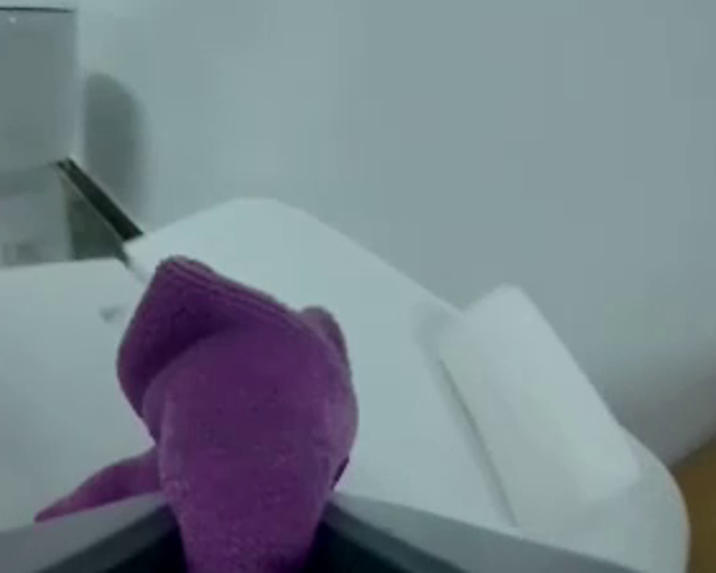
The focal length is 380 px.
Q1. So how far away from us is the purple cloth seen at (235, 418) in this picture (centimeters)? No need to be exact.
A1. The purple cloth seen at (235, 418) sits about 8 centimeters away.

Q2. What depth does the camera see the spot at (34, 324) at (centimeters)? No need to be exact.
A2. Roughly 15 centimeters from the viewpoint.

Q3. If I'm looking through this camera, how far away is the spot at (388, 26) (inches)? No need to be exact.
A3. About 15 inches from the camera.

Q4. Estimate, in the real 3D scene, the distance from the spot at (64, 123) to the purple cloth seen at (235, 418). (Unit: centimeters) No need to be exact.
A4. Best guess: 78 centimeters.

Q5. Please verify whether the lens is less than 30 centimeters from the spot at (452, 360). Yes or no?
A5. Yes.

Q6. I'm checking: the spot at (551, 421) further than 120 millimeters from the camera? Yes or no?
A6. Yes.

